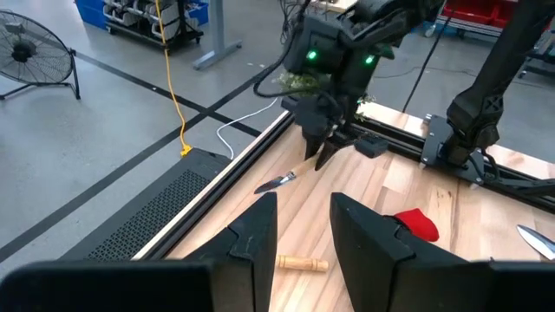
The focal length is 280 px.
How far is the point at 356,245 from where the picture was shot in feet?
0.256

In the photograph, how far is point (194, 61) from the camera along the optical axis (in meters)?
2.730

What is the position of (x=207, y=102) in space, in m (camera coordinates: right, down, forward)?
(-0.580, -0.449, 2.255)

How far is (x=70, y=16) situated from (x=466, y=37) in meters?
5.049

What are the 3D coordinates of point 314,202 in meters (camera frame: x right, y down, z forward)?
(0.064, 0.082, 0.523)

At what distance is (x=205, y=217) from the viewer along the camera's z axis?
481mm

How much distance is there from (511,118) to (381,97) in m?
1.136

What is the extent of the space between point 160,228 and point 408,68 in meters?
3.101

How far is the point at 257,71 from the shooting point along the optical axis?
8.860 feet

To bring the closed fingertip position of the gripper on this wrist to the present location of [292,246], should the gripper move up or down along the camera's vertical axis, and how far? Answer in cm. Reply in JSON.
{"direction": "down", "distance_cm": 12.3}

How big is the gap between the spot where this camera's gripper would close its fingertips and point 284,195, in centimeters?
42.4

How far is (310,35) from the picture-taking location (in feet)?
1.171

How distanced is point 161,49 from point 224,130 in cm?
149.3

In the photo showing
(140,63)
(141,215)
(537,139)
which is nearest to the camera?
(141,215)

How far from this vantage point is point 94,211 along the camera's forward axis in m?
1.441

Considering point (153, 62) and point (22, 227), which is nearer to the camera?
point (22, 227)

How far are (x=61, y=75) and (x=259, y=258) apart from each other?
2.735 m

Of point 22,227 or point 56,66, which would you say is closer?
point 22,227

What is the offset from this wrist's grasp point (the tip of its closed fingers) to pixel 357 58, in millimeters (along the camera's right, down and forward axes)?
(94, -153, 266)

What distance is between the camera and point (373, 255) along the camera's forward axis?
0.067m

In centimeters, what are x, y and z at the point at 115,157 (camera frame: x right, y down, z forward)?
(-102.1, -0.8, 173.7)

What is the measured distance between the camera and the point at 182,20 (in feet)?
9.058

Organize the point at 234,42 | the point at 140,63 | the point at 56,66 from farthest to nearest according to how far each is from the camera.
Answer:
1. the point at 234,42
2. the point at 140,63
3. the point at 56,66

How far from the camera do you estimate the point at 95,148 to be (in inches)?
69.78

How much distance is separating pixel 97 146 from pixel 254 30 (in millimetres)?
2381

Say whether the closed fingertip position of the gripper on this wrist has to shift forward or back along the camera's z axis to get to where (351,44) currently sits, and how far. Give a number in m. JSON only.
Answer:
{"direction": "forward", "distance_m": 0.254}

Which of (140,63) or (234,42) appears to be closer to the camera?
(140,63)
